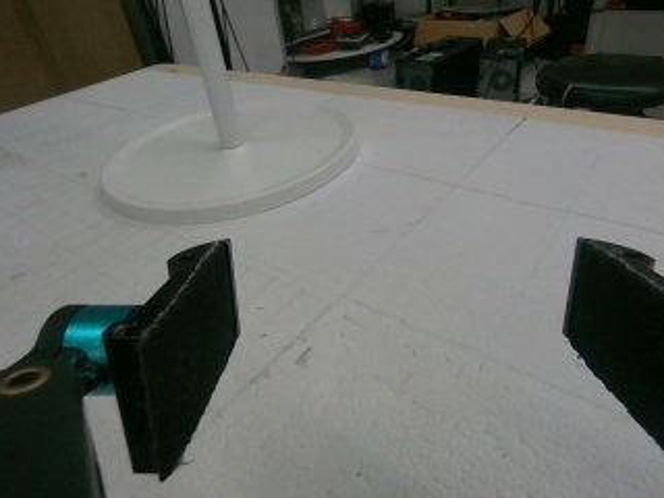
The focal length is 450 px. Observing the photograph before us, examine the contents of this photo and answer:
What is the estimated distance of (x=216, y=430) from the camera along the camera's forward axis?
174 millimetres

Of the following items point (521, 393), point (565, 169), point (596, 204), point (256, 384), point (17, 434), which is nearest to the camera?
point (17, 434)

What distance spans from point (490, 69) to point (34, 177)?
158.1 cm

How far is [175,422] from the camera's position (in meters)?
0.08

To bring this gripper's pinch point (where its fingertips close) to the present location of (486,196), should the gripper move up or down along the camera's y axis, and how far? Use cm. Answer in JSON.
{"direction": "up", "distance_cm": 4.0}

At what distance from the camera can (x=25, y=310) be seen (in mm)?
252

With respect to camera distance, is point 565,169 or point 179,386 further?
point 565,169

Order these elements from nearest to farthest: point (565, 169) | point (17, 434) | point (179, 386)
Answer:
point (17, 434), point (179, 386), point (565, 169)

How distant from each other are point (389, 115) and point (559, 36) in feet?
7.71

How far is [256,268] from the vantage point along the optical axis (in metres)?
0.25

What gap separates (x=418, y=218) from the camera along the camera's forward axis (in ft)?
0.89

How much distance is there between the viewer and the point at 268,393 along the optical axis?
0.18 meters

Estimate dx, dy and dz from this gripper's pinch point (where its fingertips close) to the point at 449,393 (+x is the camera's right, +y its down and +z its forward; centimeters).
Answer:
(3.1, 4.9, 6.0)

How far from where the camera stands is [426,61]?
1593mm

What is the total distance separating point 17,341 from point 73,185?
186 millimetres

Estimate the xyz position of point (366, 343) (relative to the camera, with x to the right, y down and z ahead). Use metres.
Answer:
(0.015, 0.041, 0.197)

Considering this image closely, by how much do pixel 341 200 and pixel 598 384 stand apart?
0.19 m

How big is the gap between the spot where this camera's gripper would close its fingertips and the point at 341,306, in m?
0.11

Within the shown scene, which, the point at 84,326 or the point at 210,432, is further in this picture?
the point at 210,432

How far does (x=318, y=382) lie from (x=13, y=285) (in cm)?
20.5

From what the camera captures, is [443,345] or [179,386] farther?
[443,345]

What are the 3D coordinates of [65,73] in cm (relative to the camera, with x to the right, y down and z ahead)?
(-91.9, -60.6, 159.4)

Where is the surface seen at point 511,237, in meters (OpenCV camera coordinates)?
(0.099, -0.006, 0.243)

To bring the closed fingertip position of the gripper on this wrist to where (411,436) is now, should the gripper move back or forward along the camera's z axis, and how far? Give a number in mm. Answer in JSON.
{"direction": "forward", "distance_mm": 48}

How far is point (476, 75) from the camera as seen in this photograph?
5.678ft

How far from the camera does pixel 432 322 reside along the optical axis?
0.20 m

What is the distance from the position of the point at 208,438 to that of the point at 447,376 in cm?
9.4
